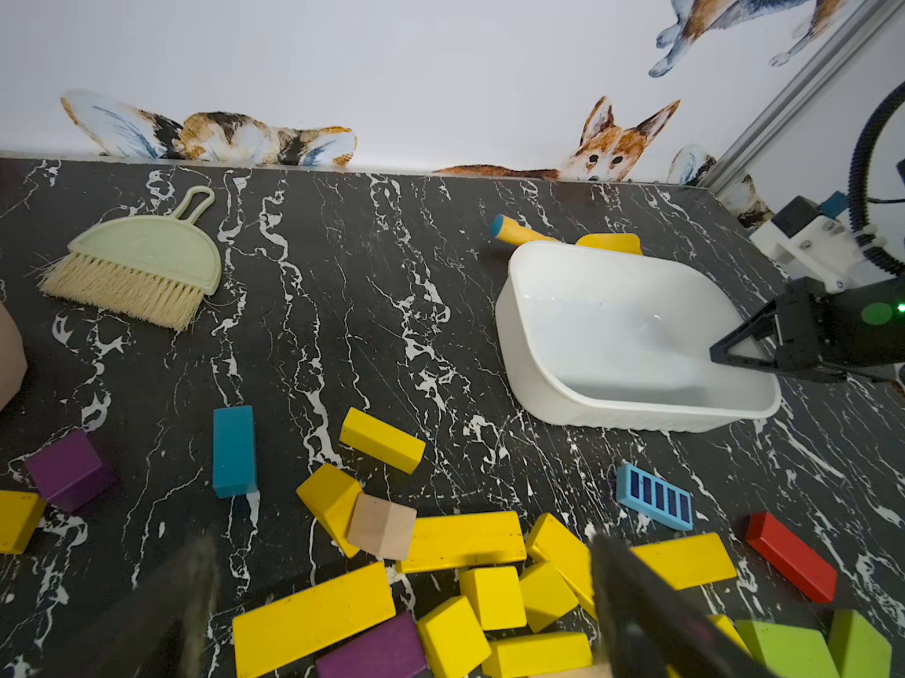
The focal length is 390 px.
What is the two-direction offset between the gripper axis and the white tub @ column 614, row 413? Right by 164mm, then down by 99mm
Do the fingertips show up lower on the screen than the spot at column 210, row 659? No
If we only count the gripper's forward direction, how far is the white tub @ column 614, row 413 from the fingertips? 185mm
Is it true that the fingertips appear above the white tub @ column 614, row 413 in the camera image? No
